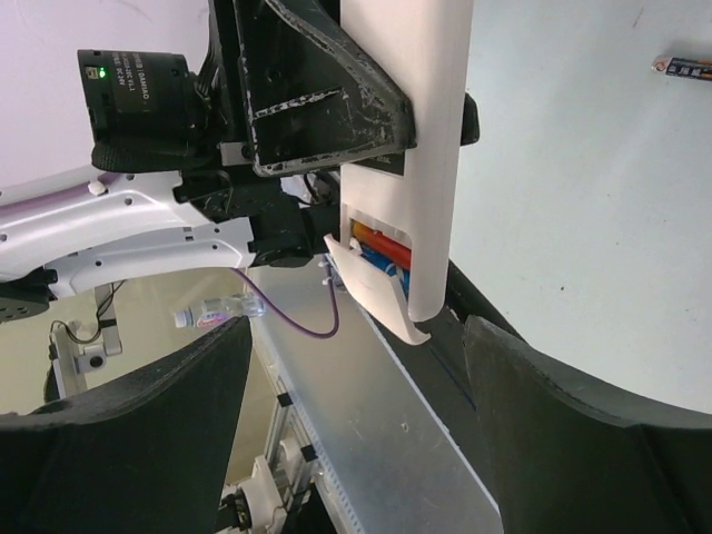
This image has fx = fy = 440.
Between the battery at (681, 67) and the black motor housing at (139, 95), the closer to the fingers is the black motor housing.
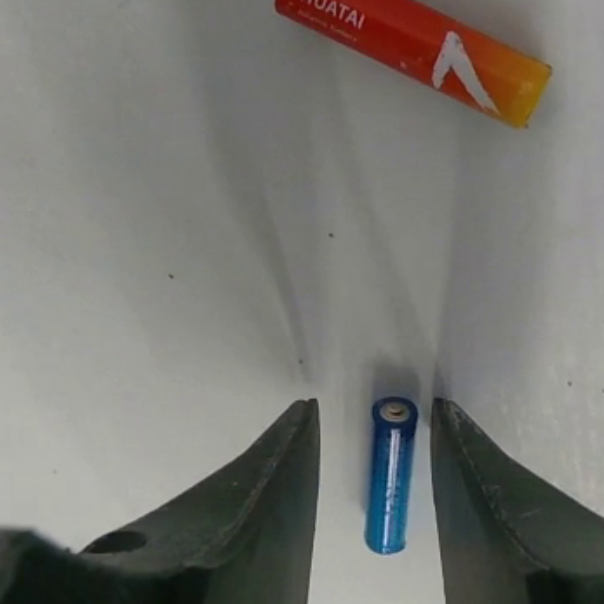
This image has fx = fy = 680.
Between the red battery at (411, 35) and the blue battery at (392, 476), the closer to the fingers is the blue battery.
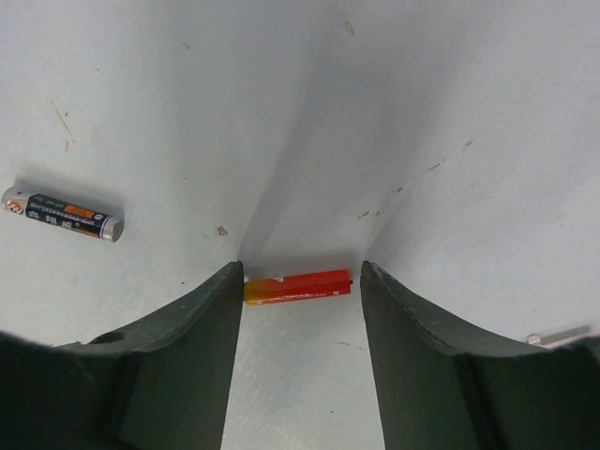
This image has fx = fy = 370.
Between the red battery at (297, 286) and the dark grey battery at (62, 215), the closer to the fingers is the red battery.
